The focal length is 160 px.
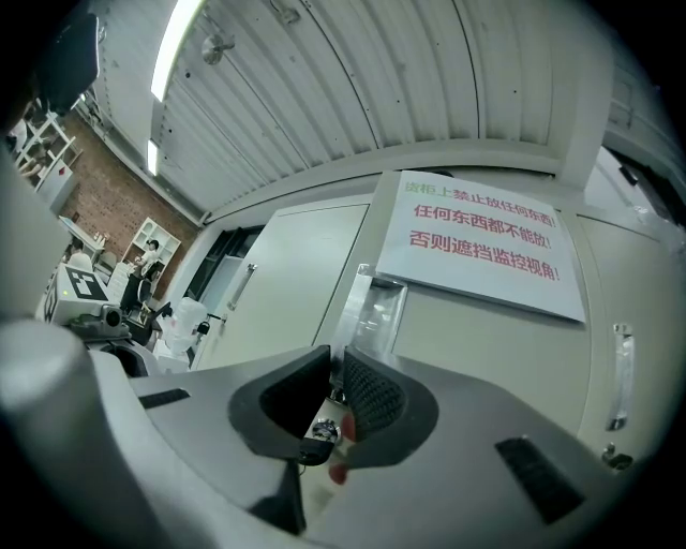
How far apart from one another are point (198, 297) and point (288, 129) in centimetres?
283.3

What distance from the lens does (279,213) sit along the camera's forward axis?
40.5cm

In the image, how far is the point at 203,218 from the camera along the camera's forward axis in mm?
3283

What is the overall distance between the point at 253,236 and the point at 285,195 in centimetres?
129.3

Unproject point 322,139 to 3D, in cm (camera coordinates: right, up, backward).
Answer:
(-15.7, 110.2, -115.3)

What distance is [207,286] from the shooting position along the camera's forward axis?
2351 millimetres

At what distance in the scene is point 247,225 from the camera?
259.3 cm

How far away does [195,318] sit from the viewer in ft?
3.540

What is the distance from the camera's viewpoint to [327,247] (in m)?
0.250

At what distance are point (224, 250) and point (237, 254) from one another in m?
0.271

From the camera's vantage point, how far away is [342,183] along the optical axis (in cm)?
125.3

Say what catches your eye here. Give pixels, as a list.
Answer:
- printed notice [482,238]
- door [471,343]

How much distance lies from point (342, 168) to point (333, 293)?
128.5 centimetres

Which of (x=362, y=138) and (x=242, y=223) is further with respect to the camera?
(x=242, y=223)

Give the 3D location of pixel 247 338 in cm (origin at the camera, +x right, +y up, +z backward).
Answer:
(-15.0, -11.0, -22.9)

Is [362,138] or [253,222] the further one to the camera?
[253,222]

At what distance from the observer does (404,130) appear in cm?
87.2

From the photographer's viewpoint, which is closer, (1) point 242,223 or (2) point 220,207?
(1) point 242,223
